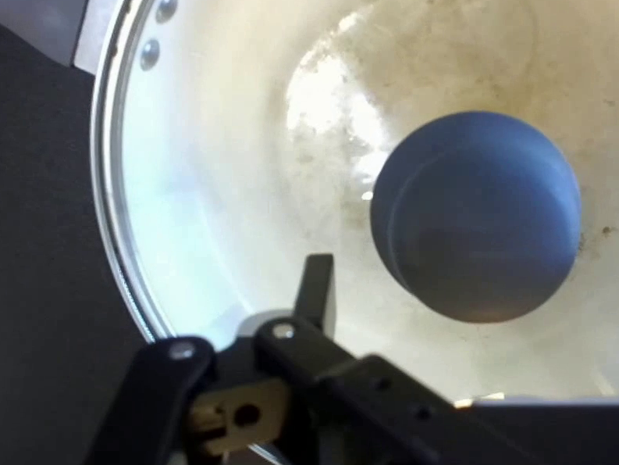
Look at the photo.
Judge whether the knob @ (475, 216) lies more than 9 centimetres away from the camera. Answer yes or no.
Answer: yes
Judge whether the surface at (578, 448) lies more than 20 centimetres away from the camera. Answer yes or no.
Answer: no
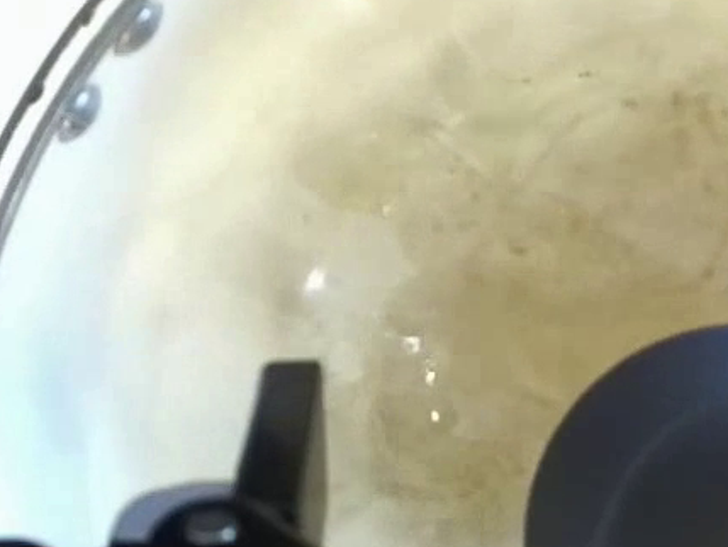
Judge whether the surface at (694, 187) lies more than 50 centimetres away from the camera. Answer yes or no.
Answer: no
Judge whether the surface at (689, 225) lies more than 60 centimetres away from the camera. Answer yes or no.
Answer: no
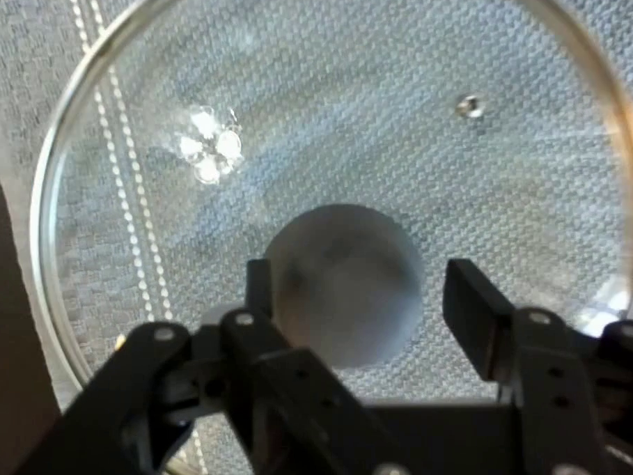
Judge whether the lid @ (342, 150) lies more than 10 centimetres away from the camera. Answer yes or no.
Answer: yes
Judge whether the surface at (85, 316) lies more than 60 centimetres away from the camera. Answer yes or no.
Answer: no
